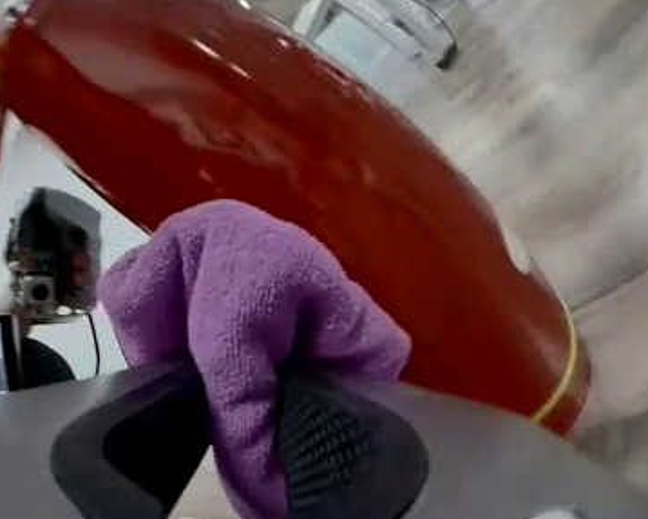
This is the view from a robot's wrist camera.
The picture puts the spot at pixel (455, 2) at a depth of 1.33 meters.
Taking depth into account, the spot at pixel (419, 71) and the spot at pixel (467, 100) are 0.86 meters apart.
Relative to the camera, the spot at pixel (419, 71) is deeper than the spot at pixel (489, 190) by 0.83 meters.
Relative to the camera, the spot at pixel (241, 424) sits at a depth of 0.08 meters.
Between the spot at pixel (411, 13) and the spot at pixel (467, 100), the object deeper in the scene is the spot at pixel (411, 13).
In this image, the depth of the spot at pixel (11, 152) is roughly 1.45 meters.
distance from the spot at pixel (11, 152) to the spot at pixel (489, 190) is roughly 3.56 meters
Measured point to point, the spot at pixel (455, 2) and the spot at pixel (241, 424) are 2.28 meters apart.
